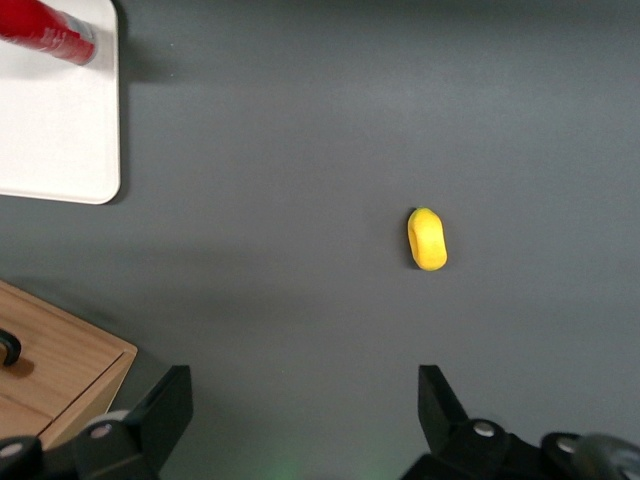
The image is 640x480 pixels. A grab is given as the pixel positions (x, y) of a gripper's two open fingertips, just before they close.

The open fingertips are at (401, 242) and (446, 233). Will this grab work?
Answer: Yes

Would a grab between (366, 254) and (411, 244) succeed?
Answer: No

